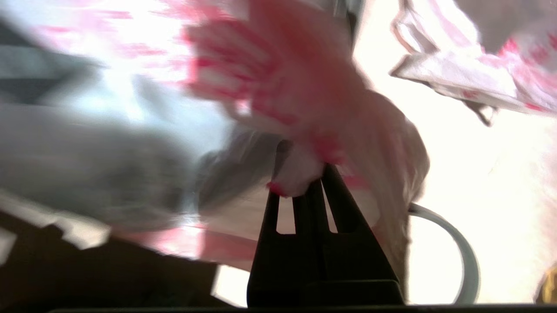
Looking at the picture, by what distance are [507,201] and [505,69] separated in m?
0.25

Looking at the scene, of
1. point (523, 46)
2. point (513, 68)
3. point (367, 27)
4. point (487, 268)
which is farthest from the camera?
point (487, 268)

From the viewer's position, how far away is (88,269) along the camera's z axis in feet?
1.56

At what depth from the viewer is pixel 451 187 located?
410mm

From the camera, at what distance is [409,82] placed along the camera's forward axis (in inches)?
15.14

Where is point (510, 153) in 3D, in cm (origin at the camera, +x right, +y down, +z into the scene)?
(33.4, -0.6, 39.6)

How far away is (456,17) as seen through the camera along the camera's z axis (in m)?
0.36

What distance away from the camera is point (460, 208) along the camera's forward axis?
16.38 inches

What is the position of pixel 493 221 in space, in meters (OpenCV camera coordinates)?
(0.325, 0.097, 0.416)

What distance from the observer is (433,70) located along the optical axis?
30.3 cm

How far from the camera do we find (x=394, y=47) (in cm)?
37.5

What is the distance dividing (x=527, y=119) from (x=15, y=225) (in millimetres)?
819

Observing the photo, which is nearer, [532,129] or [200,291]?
[532,129]

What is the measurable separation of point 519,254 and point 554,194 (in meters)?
0.10

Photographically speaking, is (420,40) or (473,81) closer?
(473,81)

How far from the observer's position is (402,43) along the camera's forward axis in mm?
373

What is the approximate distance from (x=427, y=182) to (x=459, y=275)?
6.52 inches

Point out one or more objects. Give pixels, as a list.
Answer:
- bag [300, 171]
- grey ring [461, 243]
